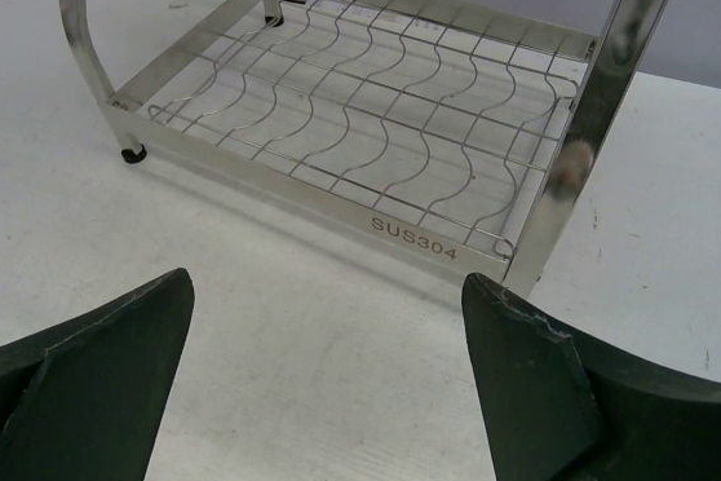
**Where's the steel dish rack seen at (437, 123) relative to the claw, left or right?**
For the steel dish rack, it's right.

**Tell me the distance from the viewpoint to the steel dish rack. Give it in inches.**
20.2 inches, roughly.

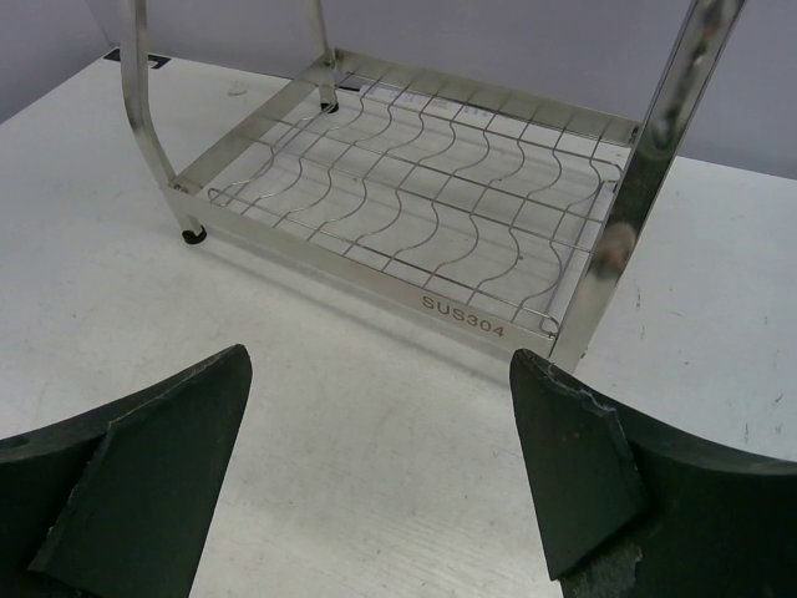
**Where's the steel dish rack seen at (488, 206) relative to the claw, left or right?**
For the steel dish rack, it's right.

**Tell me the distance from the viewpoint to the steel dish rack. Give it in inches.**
20.2 inches, roughly.

